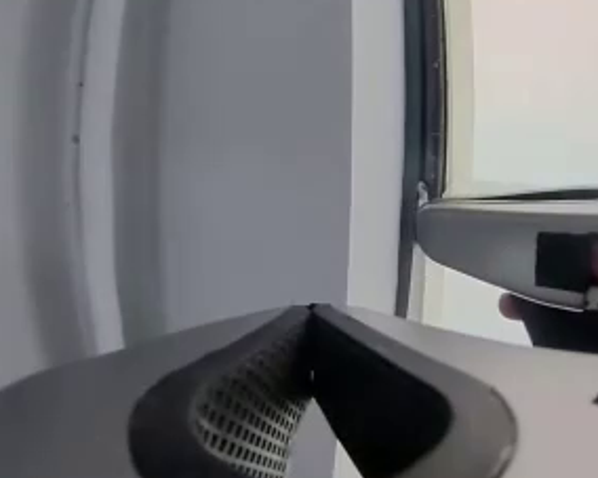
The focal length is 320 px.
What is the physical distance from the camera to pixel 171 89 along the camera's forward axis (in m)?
0.810

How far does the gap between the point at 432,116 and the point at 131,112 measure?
1.002 meters

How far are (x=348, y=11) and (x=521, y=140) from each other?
0.501m

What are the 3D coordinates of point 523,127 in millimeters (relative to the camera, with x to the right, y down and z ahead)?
(518, -225, 607)

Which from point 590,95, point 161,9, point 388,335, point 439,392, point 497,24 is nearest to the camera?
point 439,392

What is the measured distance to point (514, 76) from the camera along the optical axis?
0.578 m

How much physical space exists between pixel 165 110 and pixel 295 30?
530mm

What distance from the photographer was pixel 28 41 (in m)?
0.789

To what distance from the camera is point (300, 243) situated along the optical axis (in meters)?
0.611

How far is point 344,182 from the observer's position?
0.515 metres

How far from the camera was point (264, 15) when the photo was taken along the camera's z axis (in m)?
0.538

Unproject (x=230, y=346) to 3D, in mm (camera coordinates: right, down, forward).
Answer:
(-19, 30, 90)

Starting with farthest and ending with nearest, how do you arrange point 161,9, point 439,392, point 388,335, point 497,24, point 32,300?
point 32,300 → point 161,9 → point 497,24 → point 388,335 → point 439,392

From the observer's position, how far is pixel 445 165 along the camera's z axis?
69.6 cm

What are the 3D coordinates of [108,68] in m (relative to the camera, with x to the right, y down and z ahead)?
(-0.502, -0.410, 0.665)

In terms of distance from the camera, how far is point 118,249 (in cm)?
125.8

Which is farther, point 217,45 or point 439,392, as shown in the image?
point 217,45

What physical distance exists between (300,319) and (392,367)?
0.036m

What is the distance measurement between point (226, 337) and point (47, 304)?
4.639 ft

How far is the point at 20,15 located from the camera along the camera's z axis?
73.0 cm

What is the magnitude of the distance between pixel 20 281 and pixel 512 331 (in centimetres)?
157.2

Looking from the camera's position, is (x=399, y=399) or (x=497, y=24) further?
(x=497, y=24)

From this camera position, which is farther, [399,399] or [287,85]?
[287,85]
